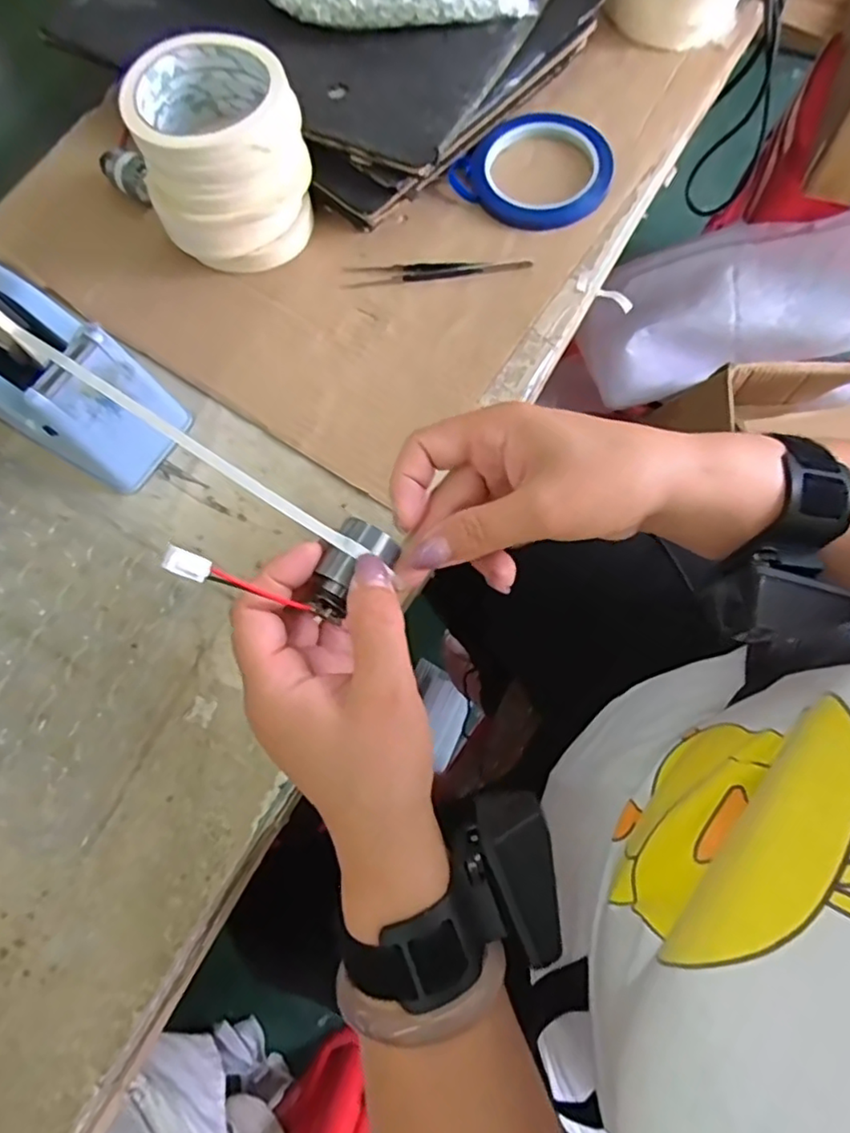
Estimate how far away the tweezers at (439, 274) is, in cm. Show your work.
Edge pixels: (355, 274), (532, 262)
True size across the view ≈ 12.6 cm
Apparent size = √((532 - 355)² + (274 - 262)²) = 177 px
Focal length ≈ 610 px
Depth = focal length × true size / apparent size = 610 × 12.6 / 177 = 43.4 cm
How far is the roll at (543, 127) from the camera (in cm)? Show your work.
Edge pixels: (448, 171), (614, 171)
True size across the view ≈ 12.2 cm
Apparent size = 614 - 448 = 166 px
Depth = focal length × true size / apparent size = 610 × 12.2 / 166 = 44.8 cm
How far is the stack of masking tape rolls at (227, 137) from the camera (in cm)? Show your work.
Edge pixels: (219, 32), (219, 270)
True size across the view ≈ 16.0 cm
Apparent size = 270 - 32 = 238 px
Depth = focal length × true size / apparent size = 610 × 16.0 / 238 = 41.0 cm
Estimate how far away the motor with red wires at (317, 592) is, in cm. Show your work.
Edge pixels: (167, 571), (390, 537)
True size across the view ≈ 8.8 cm
Apparent size = √((390 - 167)² + (571 - 537)²) = 226 px
Depth = focal length × true size / apparent size = 610 × 8.8 / 226 = 23.8 cm
